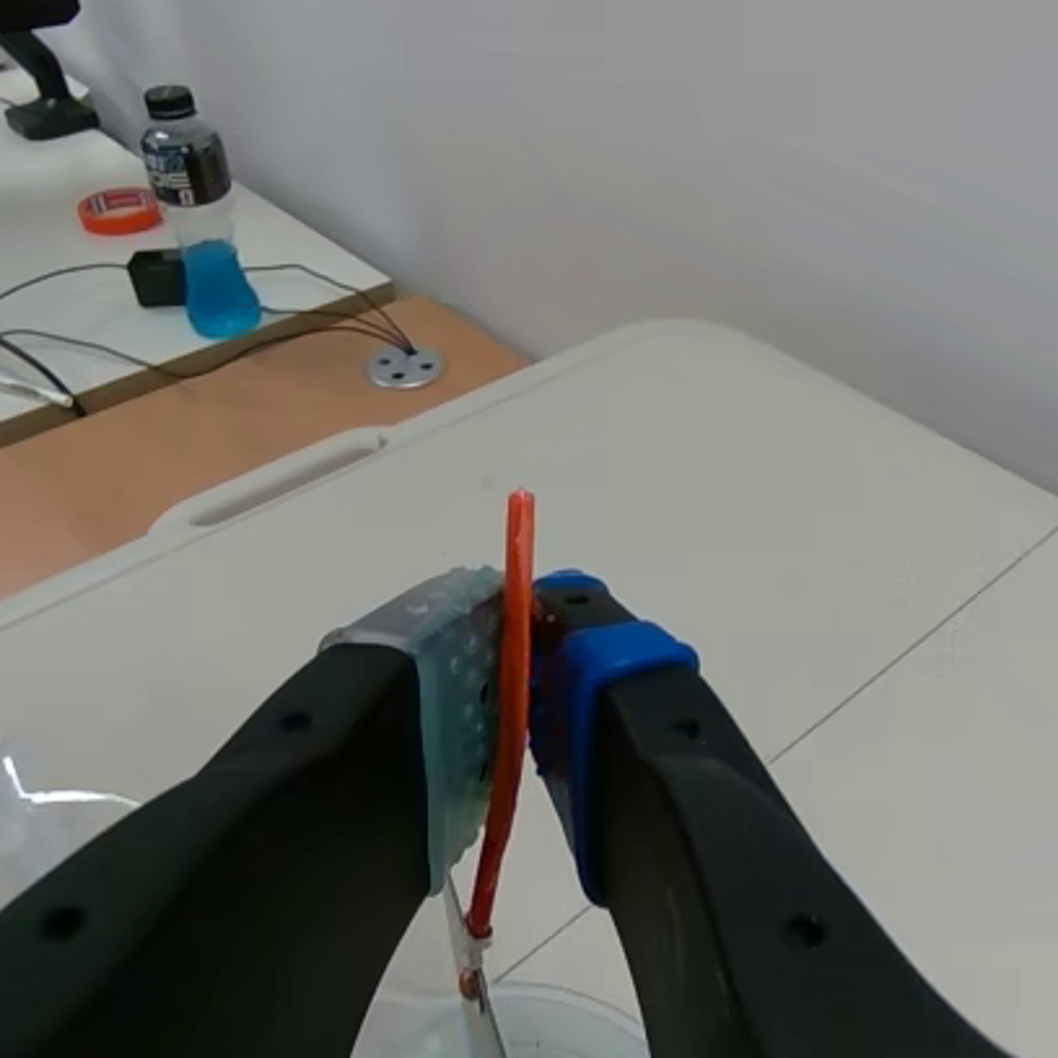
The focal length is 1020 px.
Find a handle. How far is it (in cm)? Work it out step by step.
Pixel: (335, 452)
Edges: (151, 534), (385, 431)
Apparent size = sqrt((385 - 151)**2 + (534 - 431)**2) = 256 px
Physical size ~ 12.8 cm
Distance = focal length * physical size / apparent size = 1020 * 12.8 / 256 = 51.0 cm
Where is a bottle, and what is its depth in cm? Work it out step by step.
Pixel: (185, 159)
Edges: (165, 87), (235, 336)
Apparent size = sqrt((235 - 165)**2 + (336 - 87)**2) = 259 px
Physical size ~ 22.6 cm
Distance = focal length * physical size / apparent size = 1020 * 22.6 / 259 = 89.0 cm
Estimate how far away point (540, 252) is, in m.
0.903
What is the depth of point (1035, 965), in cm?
32.6
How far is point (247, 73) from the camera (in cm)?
113.4
